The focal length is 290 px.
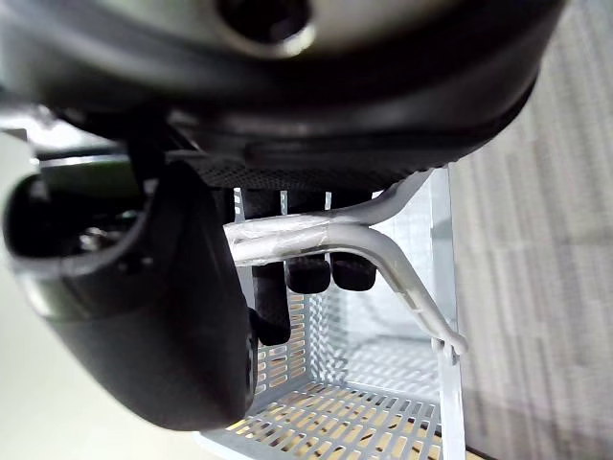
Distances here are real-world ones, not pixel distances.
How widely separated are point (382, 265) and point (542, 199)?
90.0 cm

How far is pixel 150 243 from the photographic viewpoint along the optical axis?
4.7cm

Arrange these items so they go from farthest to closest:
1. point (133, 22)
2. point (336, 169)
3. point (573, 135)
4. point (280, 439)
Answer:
1. point (573, 135)
2. point (280, 439)
3. point (336, 169)
4. point (133, 22)

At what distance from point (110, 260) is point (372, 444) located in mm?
275

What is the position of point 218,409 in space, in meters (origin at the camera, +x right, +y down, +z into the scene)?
(-0.023, 0.043, 0.071)

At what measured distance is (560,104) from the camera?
710 millimetres

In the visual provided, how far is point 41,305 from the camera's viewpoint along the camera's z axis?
4.6 centimetres

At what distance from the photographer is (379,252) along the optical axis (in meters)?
0.081

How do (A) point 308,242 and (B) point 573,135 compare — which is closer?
(A) point 308,242

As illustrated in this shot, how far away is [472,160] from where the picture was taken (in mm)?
955

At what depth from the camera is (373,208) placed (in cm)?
8.2

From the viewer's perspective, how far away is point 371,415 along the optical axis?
279mm

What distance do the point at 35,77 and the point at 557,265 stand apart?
96.3 cm

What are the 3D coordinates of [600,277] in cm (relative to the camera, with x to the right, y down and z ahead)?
(65.5, 9.8, 65.1)

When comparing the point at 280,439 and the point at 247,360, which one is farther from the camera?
the point at 280,439

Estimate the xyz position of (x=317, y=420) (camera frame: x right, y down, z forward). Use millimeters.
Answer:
(5, 178, 278)

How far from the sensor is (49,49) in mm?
40

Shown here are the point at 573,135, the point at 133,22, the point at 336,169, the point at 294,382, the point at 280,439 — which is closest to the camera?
the point at 133,22

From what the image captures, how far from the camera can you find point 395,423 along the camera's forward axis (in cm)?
25.5

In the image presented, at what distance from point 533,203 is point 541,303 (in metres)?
0.268

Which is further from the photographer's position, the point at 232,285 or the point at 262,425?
the point at 262,425

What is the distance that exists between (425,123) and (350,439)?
0.874 ft

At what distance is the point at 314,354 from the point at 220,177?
14.36 inches
